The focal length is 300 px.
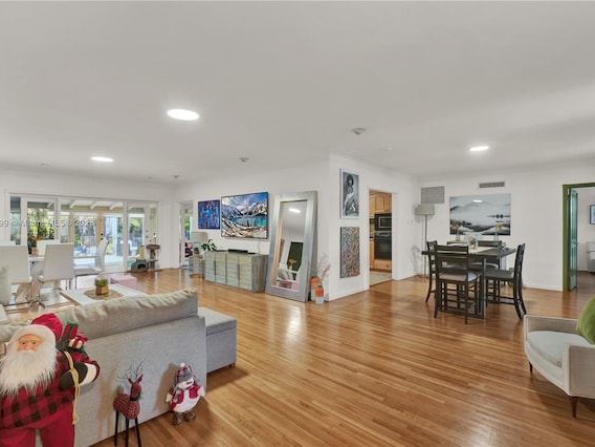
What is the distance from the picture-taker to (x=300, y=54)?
2027 mm

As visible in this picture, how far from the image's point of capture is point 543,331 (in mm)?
2609

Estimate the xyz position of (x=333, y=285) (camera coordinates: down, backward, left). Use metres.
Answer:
(1.07, -5.25, -0.62)

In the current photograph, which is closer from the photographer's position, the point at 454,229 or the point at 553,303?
the point at 553,303

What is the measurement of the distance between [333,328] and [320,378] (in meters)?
1.26

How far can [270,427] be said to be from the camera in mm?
1942

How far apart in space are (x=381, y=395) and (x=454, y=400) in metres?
0.52

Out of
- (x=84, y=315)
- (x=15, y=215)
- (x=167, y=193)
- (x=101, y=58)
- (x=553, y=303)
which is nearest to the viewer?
(x=84, y=315)

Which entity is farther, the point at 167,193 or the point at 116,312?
the point at 167,193

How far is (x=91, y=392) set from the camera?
1.70m

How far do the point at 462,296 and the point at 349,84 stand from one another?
408 centimetres

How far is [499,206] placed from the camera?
647cm

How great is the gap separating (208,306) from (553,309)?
5.21m

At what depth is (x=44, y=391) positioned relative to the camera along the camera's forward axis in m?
1.31

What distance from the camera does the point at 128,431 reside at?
5.65 ft

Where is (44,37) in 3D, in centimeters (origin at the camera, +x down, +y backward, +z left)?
(-112, -183, 153)

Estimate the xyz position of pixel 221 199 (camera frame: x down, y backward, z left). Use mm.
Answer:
(-579, -7463, 1865)

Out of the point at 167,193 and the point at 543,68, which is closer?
the point at 543,68

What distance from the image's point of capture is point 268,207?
6.35m

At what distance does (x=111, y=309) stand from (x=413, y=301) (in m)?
4.53

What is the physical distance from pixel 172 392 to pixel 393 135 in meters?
3.65

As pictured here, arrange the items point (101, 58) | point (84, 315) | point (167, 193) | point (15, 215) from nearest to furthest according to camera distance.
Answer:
1. point (84, 315)
2. point (101, 58)
3. point (15, 215)
4. point (167, 193)

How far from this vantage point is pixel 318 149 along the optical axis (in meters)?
4.67
